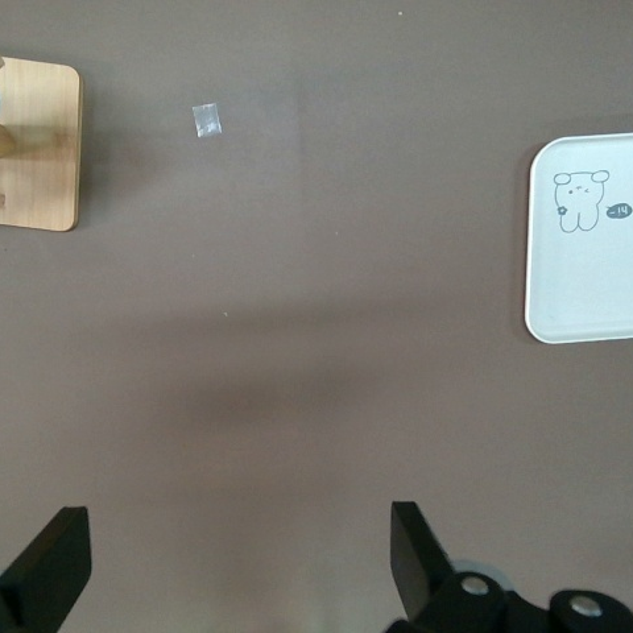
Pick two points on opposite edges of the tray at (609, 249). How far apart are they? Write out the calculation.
Actual size ~ 21.9 cm
Opposite edges: (609, 135), (609, 338)
Size in the image = 338 - 135 = 203 px
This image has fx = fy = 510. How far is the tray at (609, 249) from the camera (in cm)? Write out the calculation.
Distance from the camera = focal length * actual size / size in the image = 510 * 21.9 / 203 = 55.0 cm
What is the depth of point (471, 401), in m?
0.587
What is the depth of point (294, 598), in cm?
63.9
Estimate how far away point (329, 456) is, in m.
0.597
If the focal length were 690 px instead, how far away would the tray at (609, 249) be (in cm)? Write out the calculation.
Distance from the camera = focal length * actual size / size in the image = 690 * 21.9 / 203 = 74.4 cm
